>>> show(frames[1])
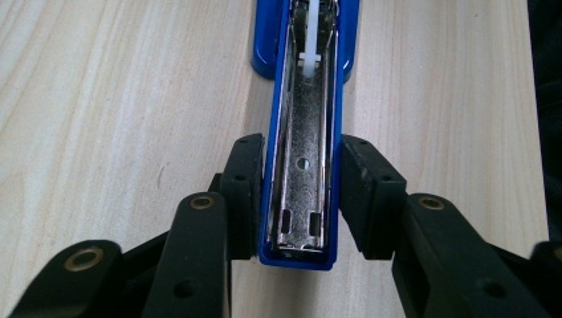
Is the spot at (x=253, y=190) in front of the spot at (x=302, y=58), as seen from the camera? yep
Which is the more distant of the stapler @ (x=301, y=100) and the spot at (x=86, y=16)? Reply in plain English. The spot at (x=86, y=16) is the farther one.
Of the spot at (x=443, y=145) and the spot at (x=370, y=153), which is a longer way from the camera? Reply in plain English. My answer is the spot at (x=443, y=145).
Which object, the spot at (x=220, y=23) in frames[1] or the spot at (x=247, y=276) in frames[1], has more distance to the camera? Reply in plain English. the spot at (x=220, y=23) in frames[1]
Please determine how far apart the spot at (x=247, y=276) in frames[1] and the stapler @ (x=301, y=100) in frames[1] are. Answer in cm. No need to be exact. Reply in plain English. Roughly 7 cm.
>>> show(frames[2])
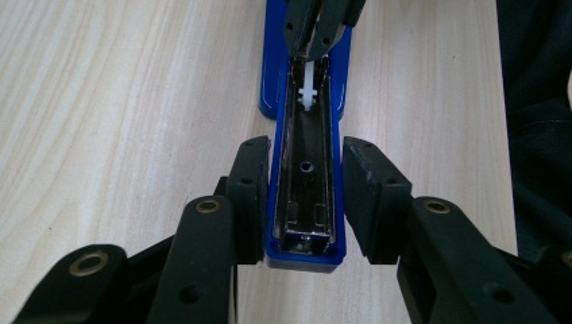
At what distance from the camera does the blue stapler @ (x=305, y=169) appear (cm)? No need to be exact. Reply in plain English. Somewhere near 9 cm.
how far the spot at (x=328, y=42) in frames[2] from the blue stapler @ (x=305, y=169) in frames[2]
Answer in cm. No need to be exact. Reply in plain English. About 6 cm.
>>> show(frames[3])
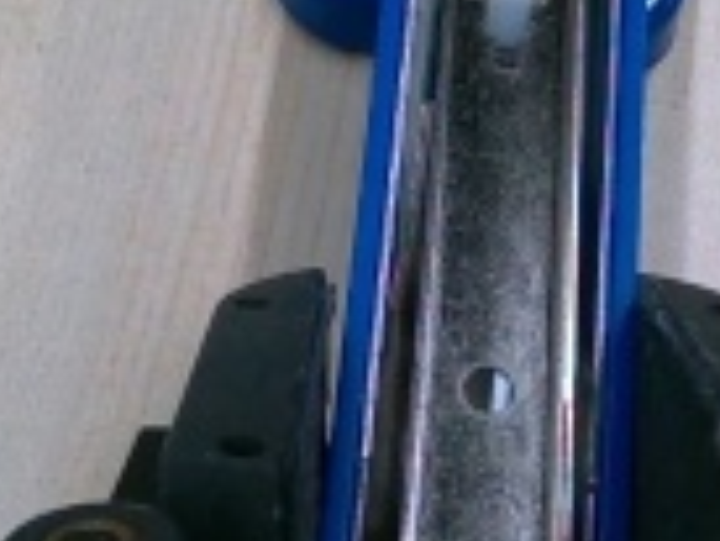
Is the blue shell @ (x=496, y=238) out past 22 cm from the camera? nope
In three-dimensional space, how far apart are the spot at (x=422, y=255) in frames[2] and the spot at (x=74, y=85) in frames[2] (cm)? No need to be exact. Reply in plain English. That's roughly 20 cm.
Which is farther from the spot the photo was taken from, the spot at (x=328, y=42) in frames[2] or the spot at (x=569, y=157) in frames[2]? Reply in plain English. The spot at (x=569, y=157) in frames[2].
